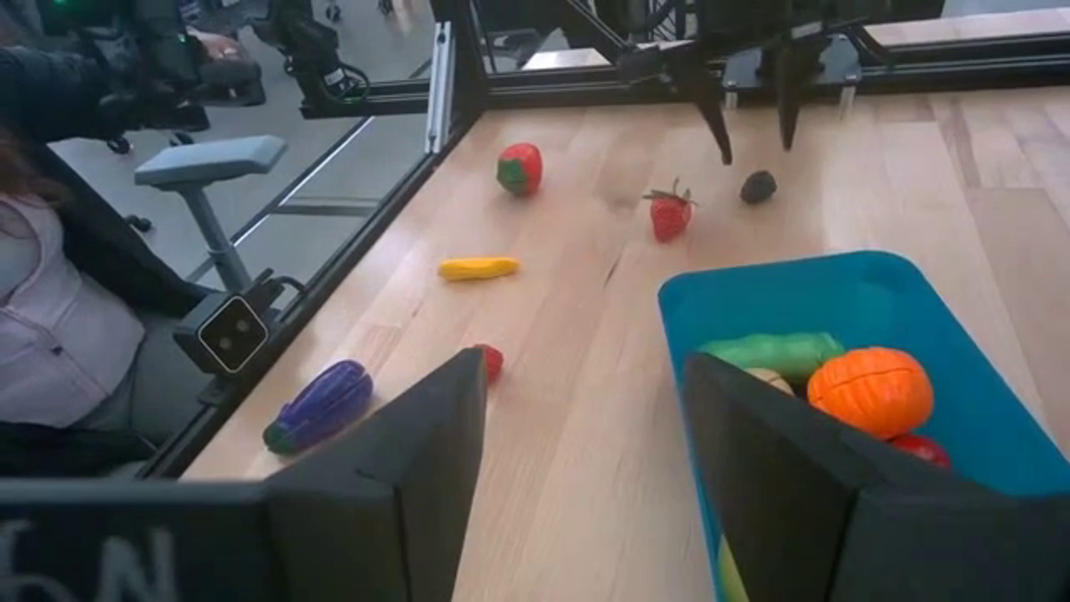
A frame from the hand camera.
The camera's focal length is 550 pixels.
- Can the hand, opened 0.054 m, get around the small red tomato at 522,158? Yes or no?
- yes
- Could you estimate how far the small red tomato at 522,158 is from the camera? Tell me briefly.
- The small red tomato at 522,158 sits about 0.51 m away.
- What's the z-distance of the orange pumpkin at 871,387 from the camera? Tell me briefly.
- Maybe 0.25 m.
